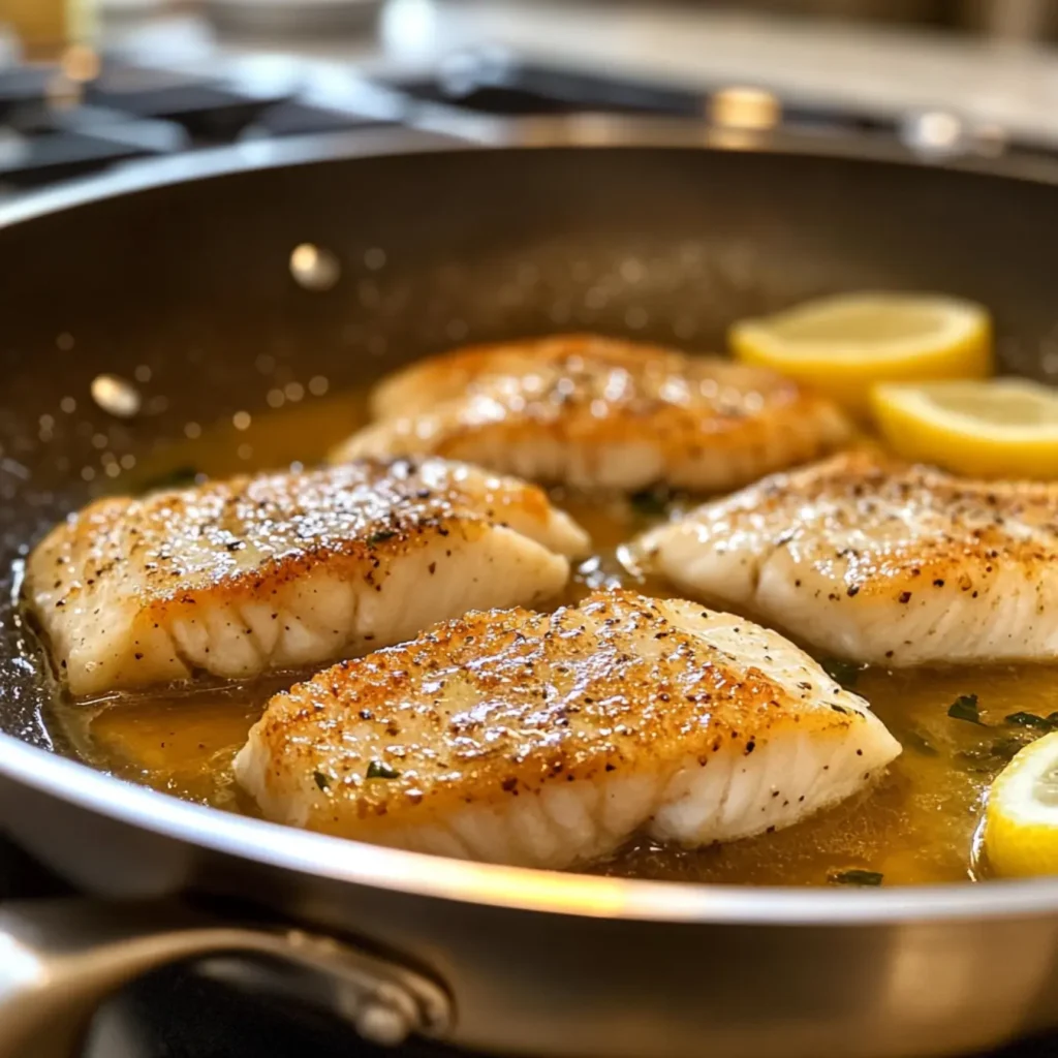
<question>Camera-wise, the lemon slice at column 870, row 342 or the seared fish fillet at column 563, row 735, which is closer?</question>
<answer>seared fish fillet</answer>
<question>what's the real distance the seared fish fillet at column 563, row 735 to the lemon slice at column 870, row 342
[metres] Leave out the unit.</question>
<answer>0.212</answer>
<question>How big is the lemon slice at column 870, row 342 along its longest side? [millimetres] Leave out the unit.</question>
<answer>64</answer>
